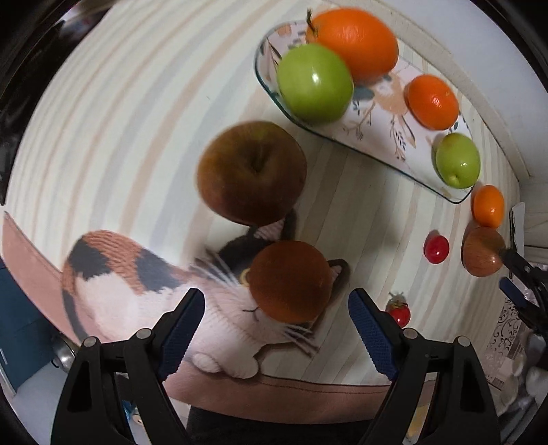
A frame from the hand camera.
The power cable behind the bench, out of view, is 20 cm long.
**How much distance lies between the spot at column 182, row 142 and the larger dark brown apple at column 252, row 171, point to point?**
90 millimetres

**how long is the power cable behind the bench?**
The power cable is 20 cm long.

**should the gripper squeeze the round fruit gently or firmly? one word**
Gently

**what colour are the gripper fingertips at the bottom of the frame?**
black

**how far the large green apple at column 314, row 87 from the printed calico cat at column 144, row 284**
195 millimetres

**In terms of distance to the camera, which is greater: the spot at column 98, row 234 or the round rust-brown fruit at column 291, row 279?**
the spot at column 98, row 234

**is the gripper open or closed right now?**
The gripper is open.

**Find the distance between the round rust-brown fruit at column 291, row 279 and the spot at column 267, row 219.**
36 millimetres

